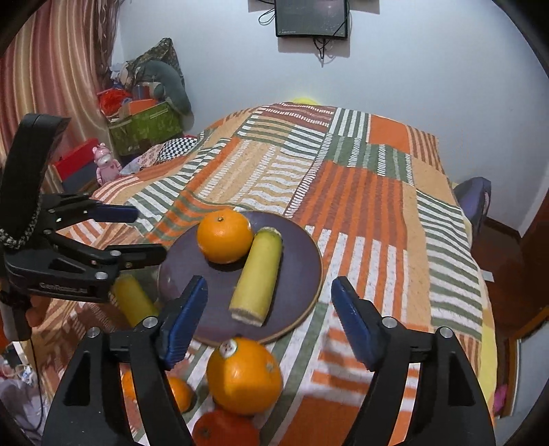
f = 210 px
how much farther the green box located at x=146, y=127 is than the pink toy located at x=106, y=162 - 45 cm
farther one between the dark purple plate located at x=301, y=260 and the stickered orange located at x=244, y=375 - The dark purple plate
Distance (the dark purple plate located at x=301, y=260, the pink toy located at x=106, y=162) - 96 cm
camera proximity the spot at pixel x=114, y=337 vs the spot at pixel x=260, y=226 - The spot at pixel x=114, y=337
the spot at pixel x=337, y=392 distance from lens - 13 cm
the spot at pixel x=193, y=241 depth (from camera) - 27 cm
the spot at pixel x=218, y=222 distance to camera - 24 cm
